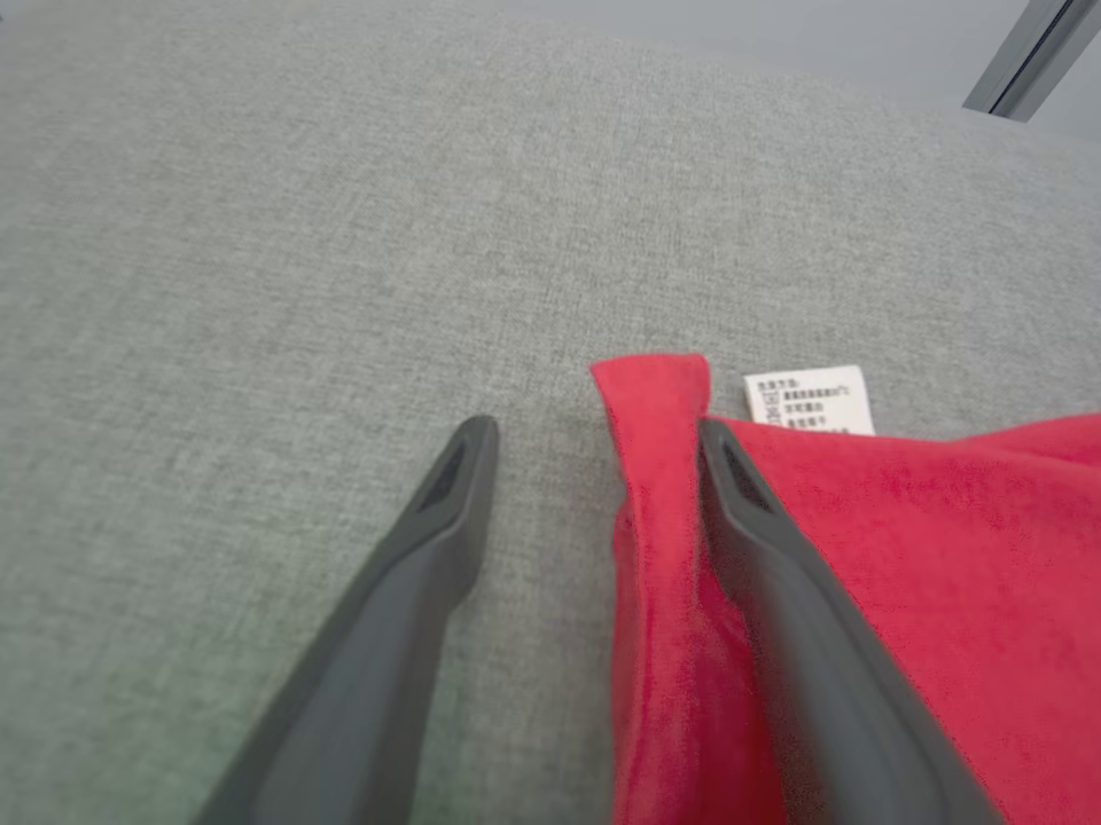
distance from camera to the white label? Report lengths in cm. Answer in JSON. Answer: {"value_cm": 12.4}
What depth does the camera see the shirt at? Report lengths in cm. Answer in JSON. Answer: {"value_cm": 10.3}
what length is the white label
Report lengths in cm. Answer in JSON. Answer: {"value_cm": 2.7}
